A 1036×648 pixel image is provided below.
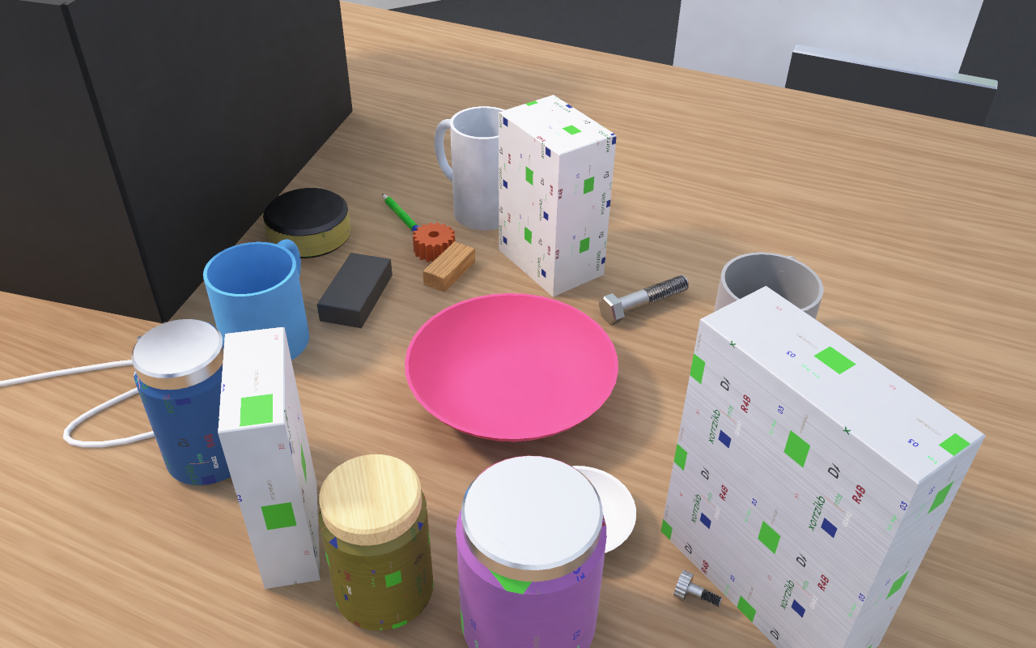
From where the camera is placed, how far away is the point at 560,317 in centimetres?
80.2

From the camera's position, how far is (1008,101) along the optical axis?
270.2 centimetres

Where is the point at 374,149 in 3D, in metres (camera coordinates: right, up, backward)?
(-0.172, 0.208, -1.078)

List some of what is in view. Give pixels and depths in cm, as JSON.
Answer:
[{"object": "bowl", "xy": [511, 366], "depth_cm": 78.7}, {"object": "block", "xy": [448, 266], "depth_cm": 87.3}]

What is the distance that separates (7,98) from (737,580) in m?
0.656

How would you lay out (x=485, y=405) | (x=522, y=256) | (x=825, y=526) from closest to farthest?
(x=825, y=526) < (x=485, y=405) < (x=522, y=256)

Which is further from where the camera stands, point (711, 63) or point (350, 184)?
point (711, 63)

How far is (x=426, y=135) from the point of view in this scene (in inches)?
43.50

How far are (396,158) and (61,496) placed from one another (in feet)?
1.777

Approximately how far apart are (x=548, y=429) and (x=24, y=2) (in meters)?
0.496

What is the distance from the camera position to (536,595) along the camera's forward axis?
0.505m

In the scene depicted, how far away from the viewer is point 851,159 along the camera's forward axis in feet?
3.520

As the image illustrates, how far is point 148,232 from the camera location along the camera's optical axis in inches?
30.77

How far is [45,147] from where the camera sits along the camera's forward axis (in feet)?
2.398

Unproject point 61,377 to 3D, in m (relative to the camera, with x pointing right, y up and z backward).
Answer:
(-0.393, -0.046, -0.776)

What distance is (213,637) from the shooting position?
1.946ft

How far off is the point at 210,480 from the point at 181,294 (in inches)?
9.37

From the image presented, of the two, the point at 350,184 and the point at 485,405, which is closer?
the point at 485,405
